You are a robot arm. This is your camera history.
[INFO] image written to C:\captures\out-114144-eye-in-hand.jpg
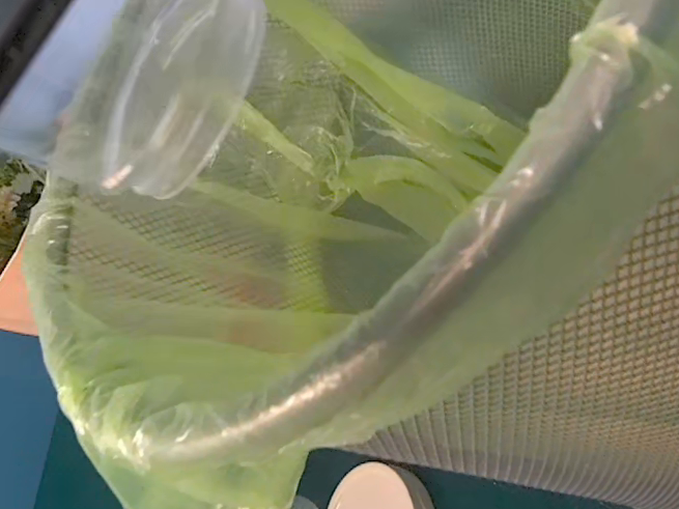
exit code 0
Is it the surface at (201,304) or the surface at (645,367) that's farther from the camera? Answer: the surface at (201,304)
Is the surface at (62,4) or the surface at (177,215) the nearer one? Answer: the surface at (62,4)
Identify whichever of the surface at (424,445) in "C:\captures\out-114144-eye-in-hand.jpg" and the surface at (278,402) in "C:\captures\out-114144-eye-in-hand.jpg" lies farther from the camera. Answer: the surface at (424,445) in "C:\captures\out-114144-eye-in-hand.jpg"
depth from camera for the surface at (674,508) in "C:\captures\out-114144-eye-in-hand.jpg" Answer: 29.3 cm
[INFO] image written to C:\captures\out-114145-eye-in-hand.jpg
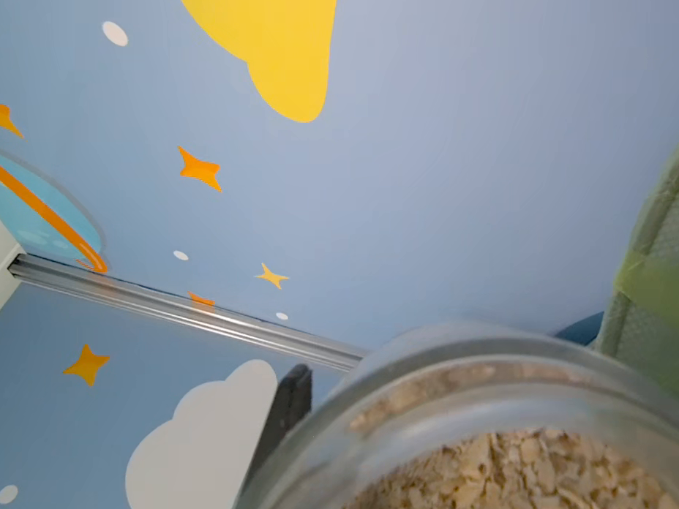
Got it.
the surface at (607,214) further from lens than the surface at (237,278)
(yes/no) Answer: no
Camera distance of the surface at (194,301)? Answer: 87.3 cm
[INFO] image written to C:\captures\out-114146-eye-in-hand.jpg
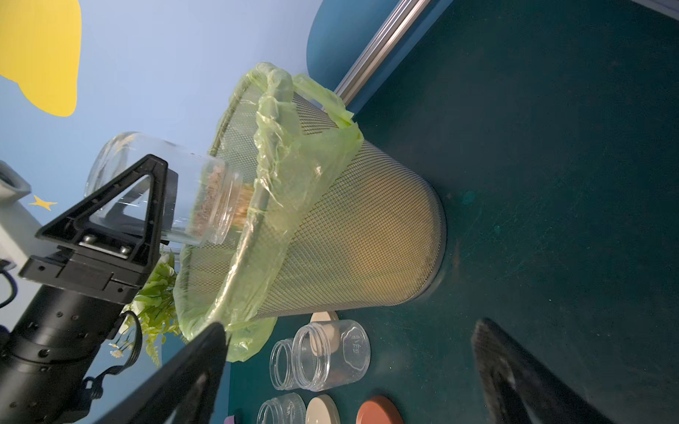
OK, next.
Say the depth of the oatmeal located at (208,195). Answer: 22.6 cm
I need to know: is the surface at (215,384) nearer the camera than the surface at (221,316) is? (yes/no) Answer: yes
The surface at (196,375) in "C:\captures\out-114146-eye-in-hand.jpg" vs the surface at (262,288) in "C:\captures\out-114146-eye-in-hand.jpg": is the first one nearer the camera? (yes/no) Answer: yes
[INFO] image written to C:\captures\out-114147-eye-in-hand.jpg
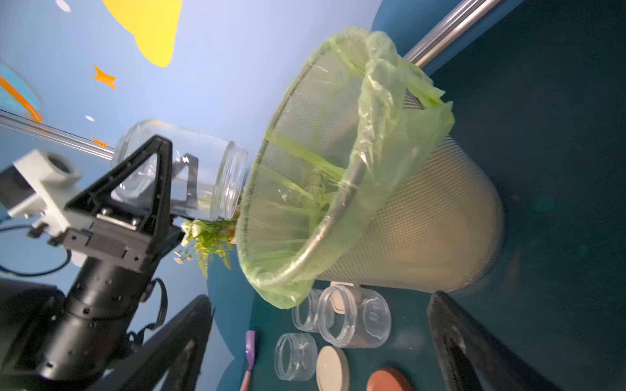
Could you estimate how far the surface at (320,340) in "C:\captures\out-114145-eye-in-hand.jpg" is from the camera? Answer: 85.2 cm
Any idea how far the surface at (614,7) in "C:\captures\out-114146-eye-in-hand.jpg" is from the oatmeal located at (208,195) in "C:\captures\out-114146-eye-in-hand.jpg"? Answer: 45.5 cm
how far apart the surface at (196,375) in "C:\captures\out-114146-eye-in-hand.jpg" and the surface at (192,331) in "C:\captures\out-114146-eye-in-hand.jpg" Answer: 15.2 cm
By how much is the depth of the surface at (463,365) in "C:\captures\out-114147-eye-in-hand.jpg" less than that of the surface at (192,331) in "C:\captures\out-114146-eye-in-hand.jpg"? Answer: 13.4 cm
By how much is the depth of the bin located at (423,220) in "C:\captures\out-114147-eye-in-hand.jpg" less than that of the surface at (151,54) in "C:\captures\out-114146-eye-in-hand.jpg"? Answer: 22.1 cm
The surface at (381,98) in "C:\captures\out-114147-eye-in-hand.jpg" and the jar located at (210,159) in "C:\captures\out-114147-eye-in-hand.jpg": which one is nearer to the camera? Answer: the surface at (381,98) in "C:\captures\out-114147-eye-in-hand.jpg"
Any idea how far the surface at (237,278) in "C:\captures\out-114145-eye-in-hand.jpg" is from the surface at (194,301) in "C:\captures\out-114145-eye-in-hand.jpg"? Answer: 13.0 cm
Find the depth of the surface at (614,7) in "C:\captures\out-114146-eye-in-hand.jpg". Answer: 24.8 cm
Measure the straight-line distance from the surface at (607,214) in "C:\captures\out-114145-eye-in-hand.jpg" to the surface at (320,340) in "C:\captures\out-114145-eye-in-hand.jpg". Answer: 52.1 cm
